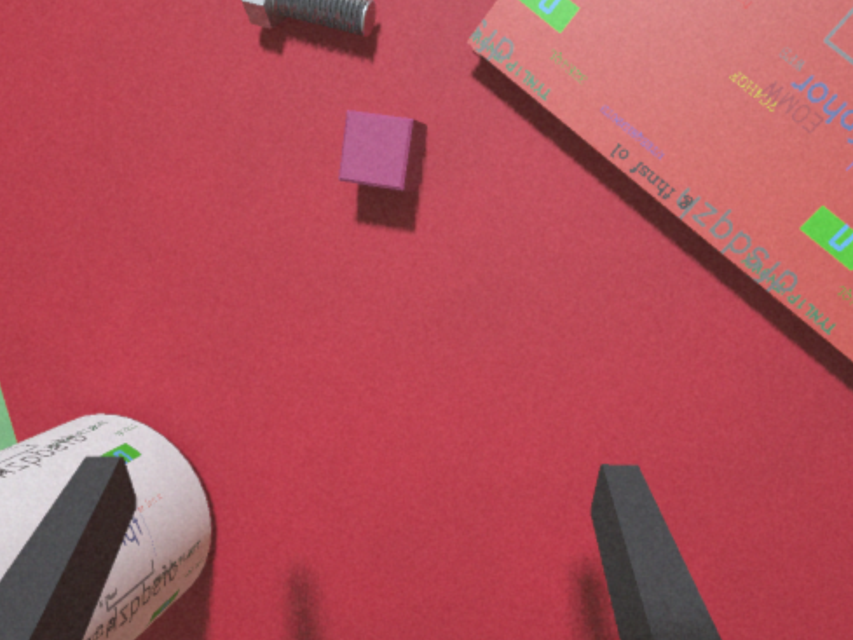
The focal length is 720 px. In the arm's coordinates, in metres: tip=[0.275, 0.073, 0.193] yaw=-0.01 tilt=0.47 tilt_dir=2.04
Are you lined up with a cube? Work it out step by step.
Cube: at (382, 150)
Going straight down, the gripper lands at: (455, 369)
Error right in the image ≈ -0.018 m
Error up in the image ≈ 0.064 m
Image right, in the arm's axes = (cos(yaw), sin(yaw)) = (cos(-0.01), sin(-0.01)) = (1.000, -0.010)
Image up, in the arm's axes = (-sin(yaw), cos(yaw)) = (0.010, 1.000)
Move = error right × image right + error up × image up = -0.018 × (1.000, -0.010) + 0.064 × (0.010, 1.000) = (-0.017, 0.064) m
Goal = tip + move = (0.275, 0.073) + (-0.017, 0.064) = (0.258, 0.137) m
Length of the move = √((-0.017)² + 0.064²) = 0.066 m
Lined up (within 0.02 m)? 0.066 ≥ 0.02, so no
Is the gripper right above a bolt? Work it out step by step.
Bolt: at (300, 0)
Going straight down, the gripper lands at: (455, 369)
Error right in the image ≈ -0.044 m
Error up in the image ≈ 0.105 m
Image right, in the arm's axes = (cos(yaw), sin(yaw)) = (cos(-0.01), sin(-0.01)) = (1.000, -0.010)
Image up, in the arm's axes = (-sin(yaw), cos(yaw)) = (0.010, 1.000)
Move = error right × image right + error up × image up = -0.044 × (1.000, -0.010) + 0.105 × (0.010, 1.000) = (-0.043, 0.105) m
Goal = tip + move = (0.275, 0.073) + (-0.043, 0.105) = (0.232, 0.178) m
Length of the move = √((-0.043)² + 0.105²) = 0.113 m
Lined up (within 0.02 m)? 0.113 ≥ 0.02, so no
